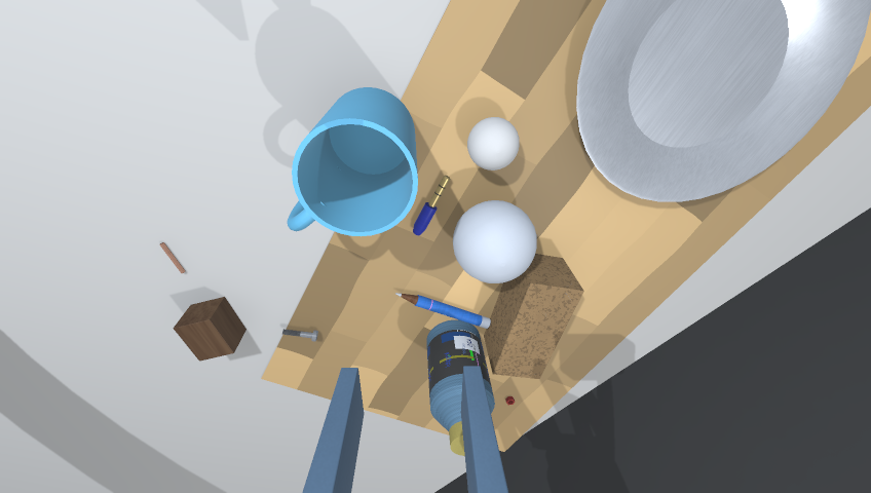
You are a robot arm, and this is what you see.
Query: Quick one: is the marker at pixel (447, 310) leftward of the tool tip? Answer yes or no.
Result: No.
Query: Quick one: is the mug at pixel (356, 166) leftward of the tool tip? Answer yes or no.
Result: Yes.
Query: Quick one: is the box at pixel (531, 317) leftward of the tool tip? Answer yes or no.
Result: No.
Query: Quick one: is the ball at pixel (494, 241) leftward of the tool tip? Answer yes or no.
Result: No.
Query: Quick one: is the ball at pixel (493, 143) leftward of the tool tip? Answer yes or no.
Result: No.
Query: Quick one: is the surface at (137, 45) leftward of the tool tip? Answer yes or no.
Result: Yes.
